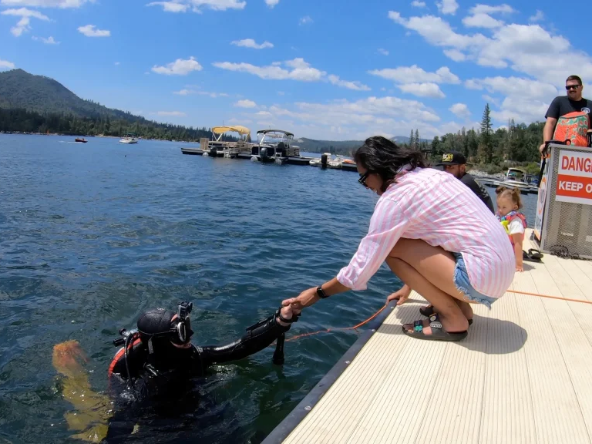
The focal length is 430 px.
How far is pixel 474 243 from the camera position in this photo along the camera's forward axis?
2.58 m

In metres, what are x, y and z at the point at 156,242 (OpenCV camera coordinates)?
(-3.02, 0.44, 9.42)

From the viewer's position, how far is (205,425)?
3191 millimetres

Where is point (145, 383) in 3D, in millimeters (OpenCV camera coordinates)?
(-1093, 1176, 3156)

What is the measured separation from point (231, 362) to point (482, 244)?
8.51 feet

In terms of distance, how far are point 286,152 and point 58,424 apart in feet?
195

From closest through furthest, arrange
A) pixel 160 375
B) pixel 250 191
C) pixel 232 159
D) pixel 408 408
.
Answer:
pixel 408 408, pixel 160 375, pixel 250 191, pixel 232 159

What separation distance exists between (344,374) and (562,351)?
1564 mm

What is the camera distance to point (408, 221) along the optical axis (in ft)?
8.43

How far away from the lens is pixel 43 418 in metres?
3.49

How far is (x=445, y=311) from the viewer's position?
2.99 m

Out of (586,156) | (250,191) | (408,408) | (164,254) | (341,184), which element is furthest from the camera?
(341,184)

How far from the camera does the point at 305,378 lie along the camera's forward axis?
390cm

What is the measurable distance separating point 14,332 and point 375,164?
476cm

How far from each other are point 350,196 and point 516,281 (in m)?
20.8

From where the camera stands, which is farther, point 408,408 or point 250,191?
point 250,191

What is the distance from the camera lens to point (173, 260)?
800cm

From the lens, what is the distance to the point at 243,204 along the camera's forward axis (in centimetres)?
1754

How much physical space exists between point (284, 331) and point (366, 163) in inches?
54.9

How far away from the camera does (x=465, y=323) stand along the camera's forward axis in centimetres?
299

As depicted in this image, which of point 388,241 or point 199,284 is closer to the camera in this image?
point 388,241

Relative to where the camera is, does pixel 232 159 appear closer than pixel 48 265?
No

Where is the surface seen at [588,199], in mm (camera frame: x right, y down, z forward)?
(3945, -307, 5566)
